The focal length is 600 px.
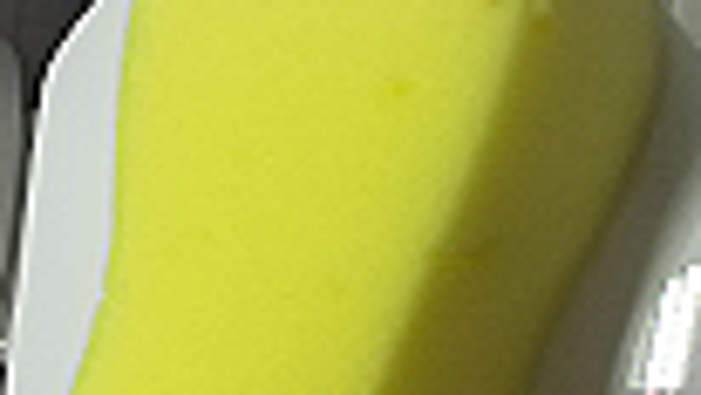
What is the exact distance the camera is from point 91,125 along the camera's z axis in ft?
1.052

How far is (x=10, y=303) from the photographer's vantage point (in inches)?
18.75

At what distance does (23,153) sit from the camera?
0.475 metres

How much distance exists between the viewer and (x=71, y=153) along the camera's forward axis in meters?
0.336

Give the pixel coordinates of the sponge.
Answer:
[357,207]

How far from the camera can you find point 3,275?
469 mm
